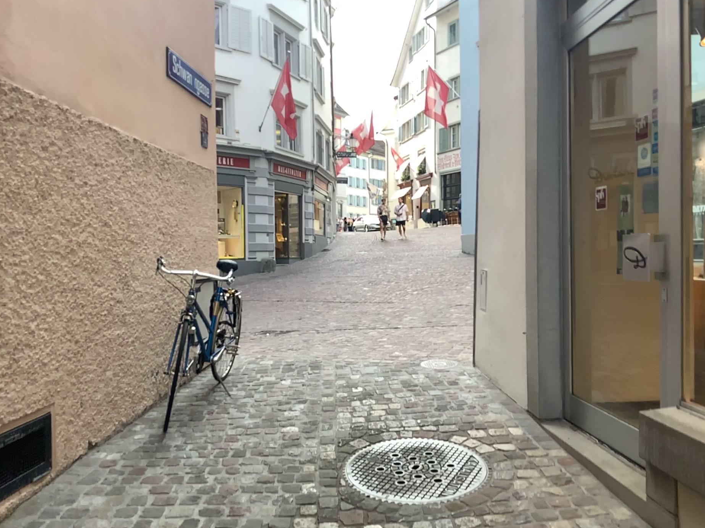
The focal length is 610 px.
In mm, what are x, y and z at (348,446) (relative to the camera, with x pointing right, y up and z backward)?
(-24, -1002, -3326)

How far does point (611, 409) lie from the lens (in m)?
3.07

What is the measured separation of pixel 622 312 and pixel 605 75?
1.41 m

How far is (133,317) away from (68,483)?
45.5 inches

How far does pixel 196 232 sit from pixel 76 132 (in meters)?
1.83

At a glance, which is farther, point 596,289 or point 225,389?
point 225,389

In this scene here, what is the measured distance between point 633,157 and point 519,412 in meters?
1.66

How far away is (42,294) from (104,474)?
928 mm

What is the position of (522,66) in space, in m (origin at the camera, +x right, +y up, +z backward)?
(1.02, 1.19, -3.67)

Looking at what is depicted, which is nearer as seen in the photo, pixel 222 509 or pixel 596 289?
pixel 222 509

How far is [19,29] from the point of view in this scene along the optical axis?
268 cm

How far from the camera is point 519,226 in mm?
3776

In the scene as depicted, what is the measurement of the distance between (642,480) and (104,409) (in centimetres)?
276

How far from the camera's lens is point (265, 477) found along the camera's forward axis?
295cm

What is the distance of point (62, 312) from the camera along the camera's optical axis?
299cm

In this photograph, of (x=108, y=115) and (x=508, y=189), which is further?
(x=508, y=189)

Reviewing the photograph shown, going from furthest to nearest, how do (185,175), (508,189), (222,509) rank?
(185,175)
(508,189)
(222,509)

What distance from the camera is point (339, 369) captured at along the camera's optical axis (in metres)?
4.85

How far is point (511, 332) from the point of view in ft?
12.9

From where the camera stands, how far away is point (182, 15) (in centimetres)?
459

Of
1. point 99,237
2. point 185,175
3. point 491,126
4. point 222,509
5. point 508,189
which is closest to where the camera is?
point 222,509

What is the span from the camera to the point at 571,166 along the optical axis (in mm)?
3555

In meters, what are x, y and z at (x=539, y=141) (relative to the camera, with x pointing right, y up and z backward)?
(1.06, 0.70, -3.45)
